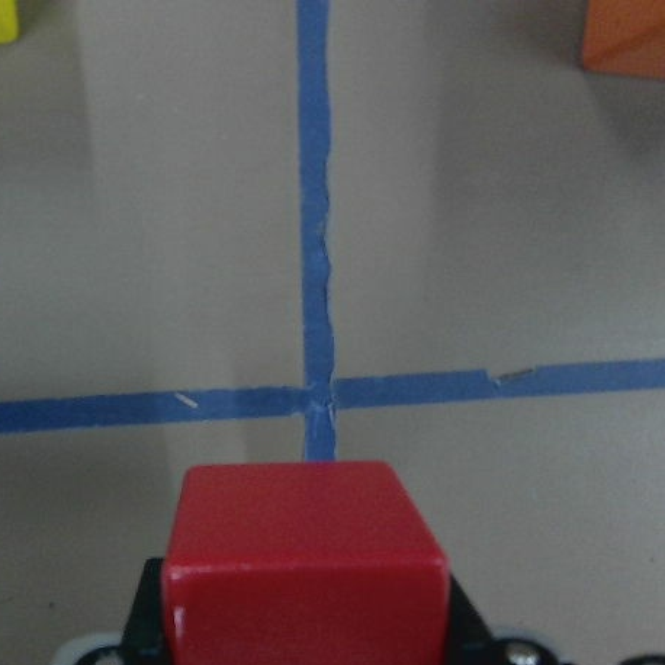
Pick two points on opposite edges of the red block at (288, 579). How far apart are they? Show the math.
Real size ≈ 5.0 cm
Edge pixels: (163, 579), (447, 579)
Size in pixels = 447 − 163 = 284 px
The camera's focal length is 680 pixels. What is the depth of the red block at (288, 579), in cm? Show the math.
Distance = focal length × real size / size in pixels = 680 × 5.0 / 284 = 12.0 cm
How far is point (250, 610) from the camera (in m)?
0.119
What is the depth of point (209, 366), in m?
0.210
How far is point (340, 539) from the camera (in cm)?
12.4
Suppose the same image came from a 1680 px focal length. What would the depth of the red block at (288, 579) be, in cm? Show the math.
Distance = focal length × real size / size in pixels = 1680 × 5.0 / 284 = 29.6 cm
